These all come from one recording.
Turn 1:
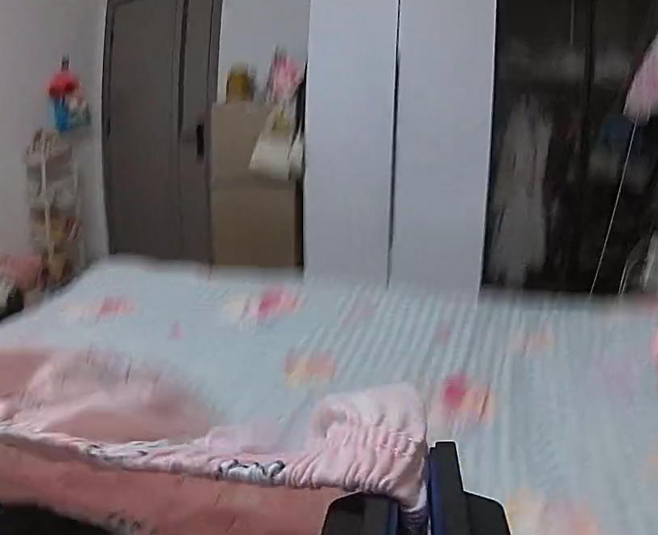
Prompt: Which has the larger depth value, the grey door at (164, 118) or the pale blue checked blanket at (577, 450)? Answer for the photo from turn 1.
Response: The grey door

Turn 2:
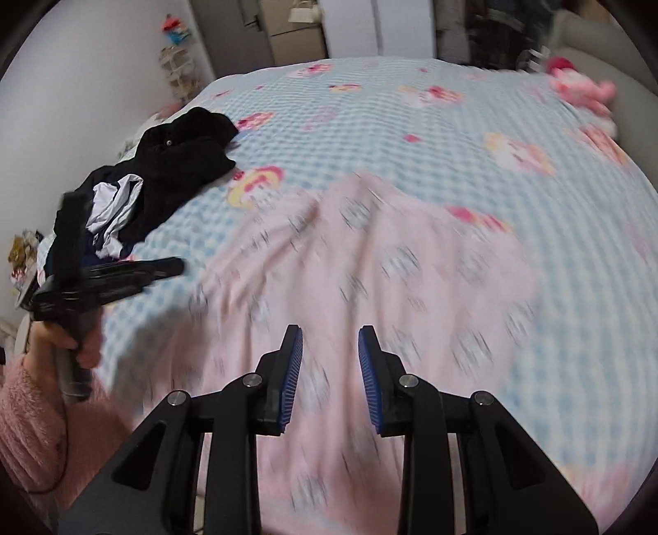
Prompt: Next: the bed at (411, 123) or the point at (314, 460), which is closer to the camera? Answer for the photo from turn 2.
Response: The point at (314, 460)

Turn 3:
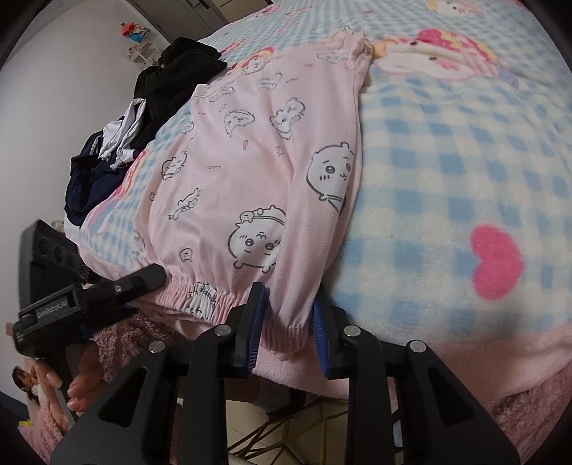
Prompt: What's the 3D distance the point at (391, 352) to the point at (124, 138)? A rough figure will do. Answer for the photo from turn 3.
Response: 0.5 m

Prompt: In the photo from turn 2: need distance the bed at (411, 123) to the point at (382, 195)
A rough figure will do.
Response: 0.3 m

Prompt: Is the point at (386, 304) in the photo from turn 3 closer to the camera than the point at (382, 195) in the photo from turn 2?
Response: Yes

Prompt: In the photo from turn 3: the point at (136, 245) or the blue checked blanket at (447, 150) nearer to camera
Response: The blue checked blanket at (447, 150)

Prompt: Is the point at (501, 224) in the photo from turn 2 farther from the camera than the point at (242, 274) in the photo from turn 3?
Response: Yes

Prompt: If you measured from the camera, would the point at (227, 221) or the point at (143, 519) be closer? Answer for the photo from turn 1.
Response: The point at (143, 519)

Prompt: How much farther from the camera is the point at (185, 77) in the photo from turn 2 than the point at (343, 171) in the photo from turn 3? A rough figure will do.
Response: 1.6 m

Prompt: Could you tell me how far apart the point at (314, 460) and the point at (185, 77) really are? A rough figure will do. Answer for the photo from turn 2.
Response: 3.0 m

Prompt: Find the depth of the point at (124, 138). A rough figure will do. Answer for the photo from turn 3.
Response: 0.4 m

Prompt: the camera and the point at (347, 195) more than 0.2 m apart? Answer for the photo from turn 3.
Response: No

